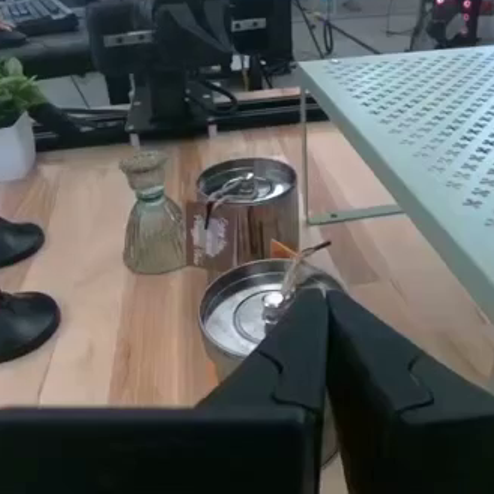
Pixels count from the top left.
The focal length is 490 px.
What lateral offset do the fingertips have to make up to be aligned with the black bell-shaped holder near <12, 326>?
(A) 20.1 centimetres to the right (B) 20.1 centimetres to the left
B
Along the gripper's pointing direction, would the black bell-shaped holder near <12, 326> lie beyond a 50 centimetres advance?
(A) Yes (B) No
B
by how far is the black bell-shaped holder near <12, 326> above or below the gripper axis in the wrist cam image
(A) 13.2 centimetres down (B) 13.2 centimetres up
A
